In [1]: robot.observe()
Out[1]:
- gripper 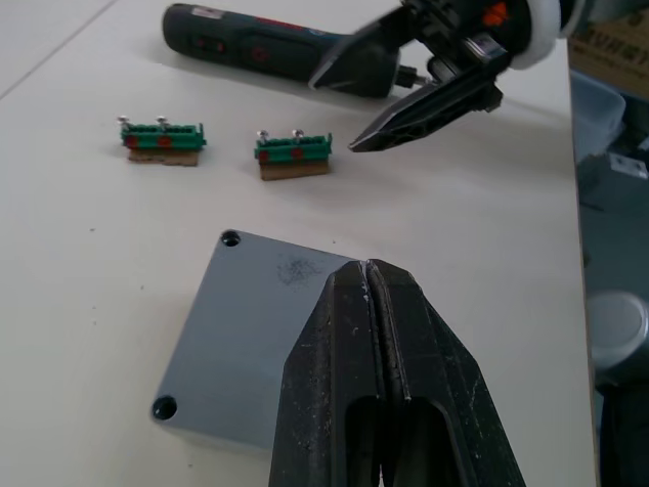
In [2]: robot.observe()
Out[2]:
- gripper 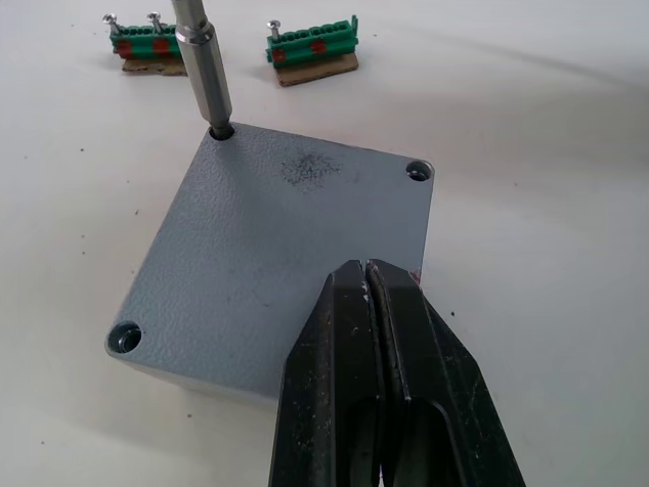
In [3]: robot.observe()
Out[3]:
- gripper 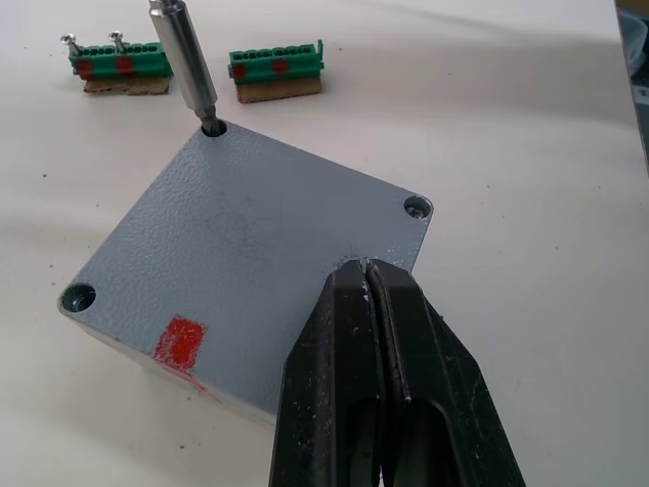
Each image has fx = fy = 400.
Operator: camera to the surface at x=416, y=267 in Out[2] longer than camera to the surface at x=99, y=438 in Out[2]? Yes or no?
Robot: No
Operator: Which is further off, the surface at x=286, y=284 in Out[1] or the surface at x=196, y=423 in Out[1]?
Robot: surface at x=286, y=284 in Out[1]
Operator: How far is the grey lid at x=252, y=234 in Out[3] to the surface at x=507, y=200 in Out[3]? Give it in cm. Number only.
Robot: 13.6
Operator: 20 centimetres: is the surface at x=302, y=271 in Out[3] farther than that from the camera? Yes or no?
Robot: No
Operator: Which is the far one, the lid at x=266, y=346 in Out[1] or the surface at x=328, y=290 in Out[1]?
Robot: lid at x=266, y=346 in Out[1]
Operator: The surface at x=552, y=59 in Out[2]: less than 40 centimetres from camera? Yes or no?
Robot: Yes
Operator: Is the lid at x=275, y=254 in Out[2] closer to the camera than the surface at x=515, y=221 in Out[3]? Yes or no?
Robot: Yes
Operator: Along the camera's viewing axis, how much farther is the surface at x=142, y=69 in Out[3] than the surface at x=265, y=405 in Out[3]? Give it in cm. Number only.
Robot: 11.6
